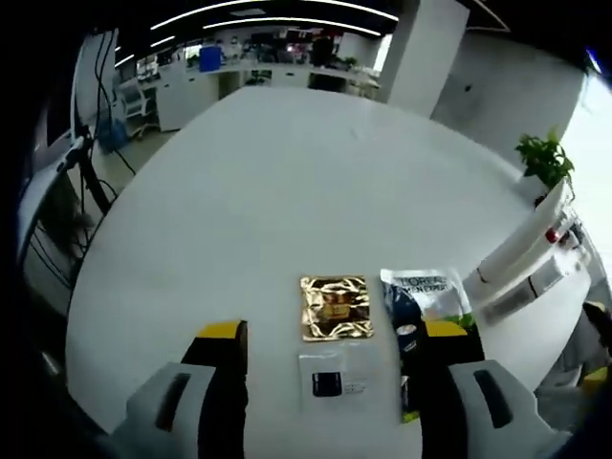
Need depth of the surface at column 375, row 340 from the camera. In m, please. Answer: Roughly 0.160 metres.
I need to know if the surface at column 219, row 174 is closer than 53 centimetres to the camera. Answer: yes
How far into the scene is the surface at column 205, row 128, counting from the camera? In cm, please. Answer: Roughly 37.0 centimetres.
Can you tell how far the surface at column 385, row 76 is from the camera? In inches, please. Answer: It's about 78.6 inches away.
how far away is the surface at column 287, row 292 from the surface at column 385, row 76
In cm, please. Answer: 294.7 centimetres
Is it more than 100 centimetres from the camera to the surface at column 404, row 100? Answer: yes
